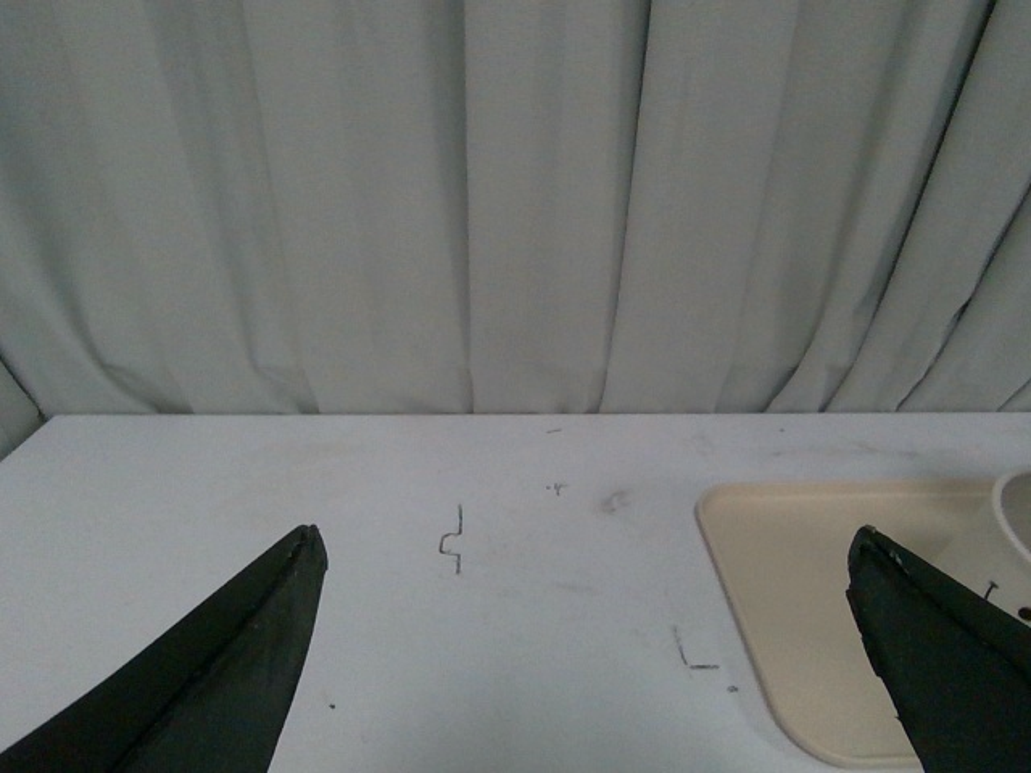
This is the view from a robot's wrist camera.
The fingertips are 257 mm off the table.
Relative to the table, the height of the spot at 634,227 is 192 mm.
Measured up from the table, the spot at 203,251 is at 176 mm.
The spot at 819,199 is 210 mm above the table.
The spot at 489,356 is 74 mm above the table.
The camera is 326 mm above the table.
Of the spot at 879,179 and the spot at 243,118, the spot at 243,118 is higher.
